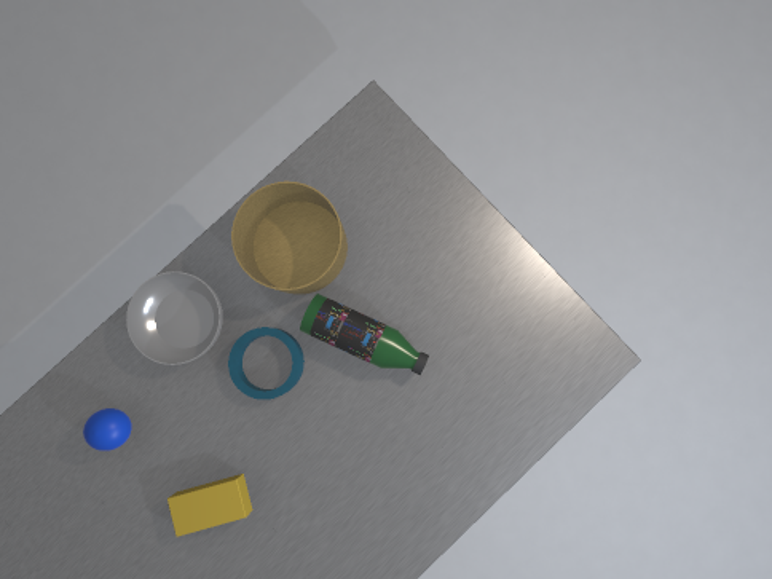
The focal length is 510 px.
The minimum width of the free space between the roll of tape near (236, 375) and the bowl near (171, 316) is 2.2 centimetres.
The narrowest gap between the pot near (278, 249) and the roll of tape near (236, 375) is 5.2 centimetres.
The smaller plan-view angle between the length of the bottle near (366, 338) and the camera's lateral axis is 25 degrees.
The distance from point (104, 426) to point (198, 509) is 16.3 centimetres.
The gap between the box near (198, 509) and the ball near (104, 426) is 9.5 centimetres.
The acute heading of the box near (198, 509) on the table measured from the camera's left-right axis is 15 degrees.
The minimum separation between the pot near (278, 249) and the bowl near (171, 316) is 5.8 centimetres.
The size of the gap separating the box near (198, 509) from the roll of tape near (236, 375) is 10.8 centimetres.
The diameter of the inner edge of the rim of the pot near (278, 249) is 13.6 centimetres.
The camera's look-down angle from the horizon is 84 degrees.
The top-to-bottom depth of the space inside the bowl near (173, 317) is 3.4 centimetres.
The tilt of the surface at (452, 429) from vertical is 90 degrees.
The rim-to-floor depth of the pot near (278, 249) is 8.1 centimetres.
